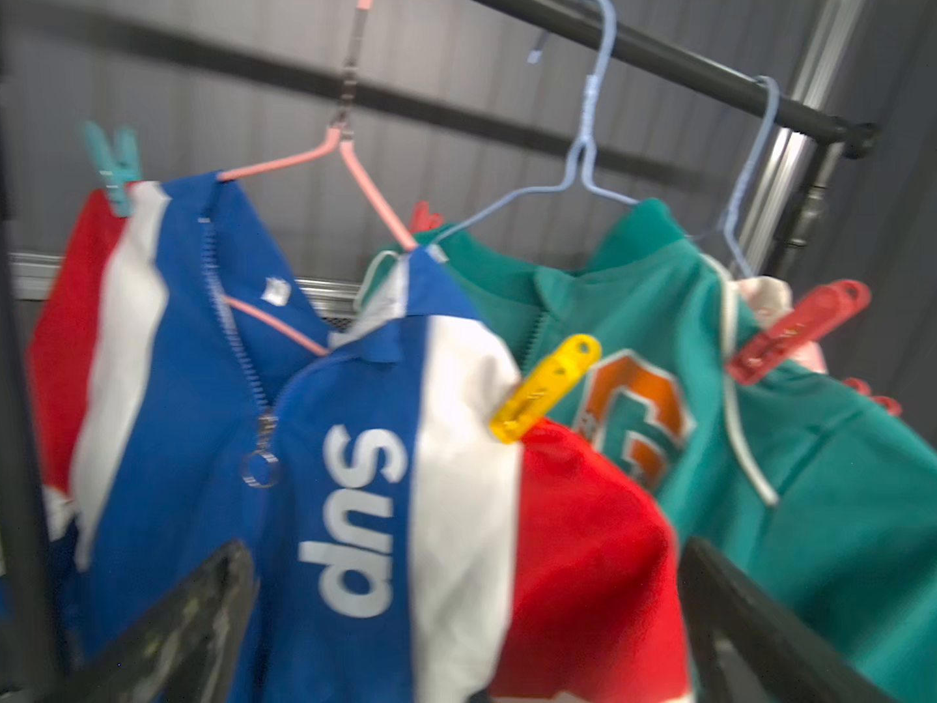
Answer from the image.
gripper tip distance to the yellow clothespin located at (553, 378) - 8.9 centimetres.
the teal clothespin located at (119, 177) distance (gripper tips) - 32.0 centimetres.
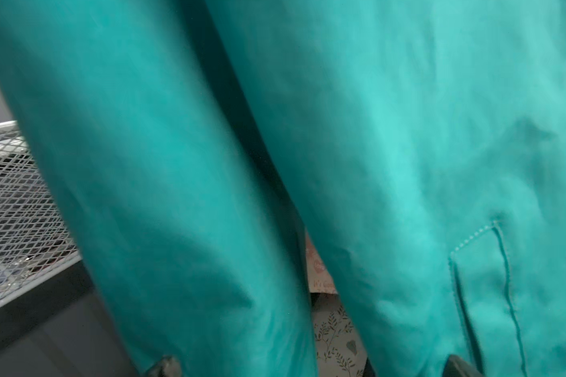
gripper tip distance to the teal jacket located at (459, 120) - 9.1 centimetres.
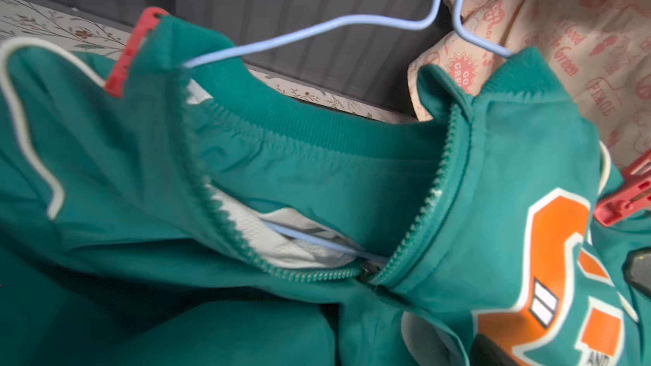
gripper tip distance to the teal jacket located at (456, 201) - 6.4 centimetres.
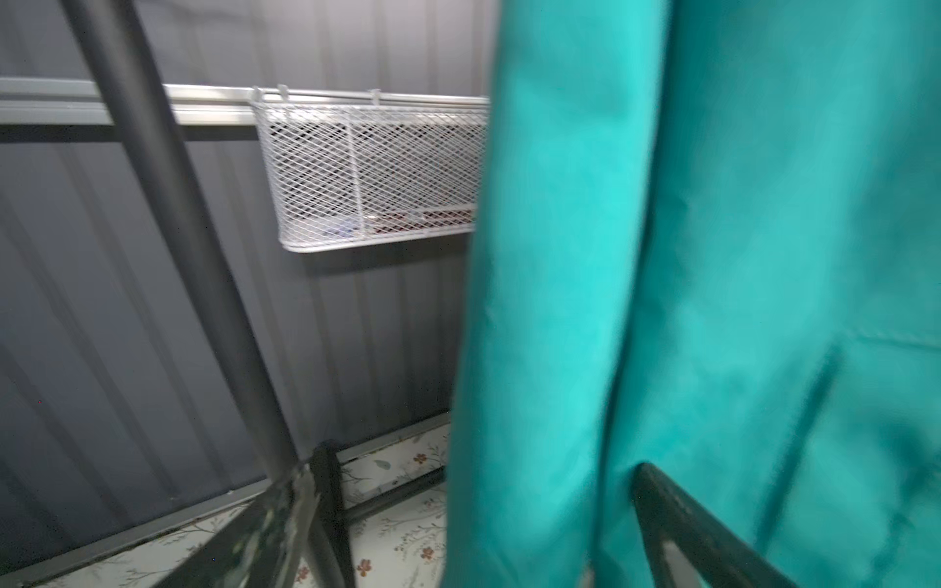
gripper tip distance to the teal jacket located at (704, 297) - 7.6 centimetres.
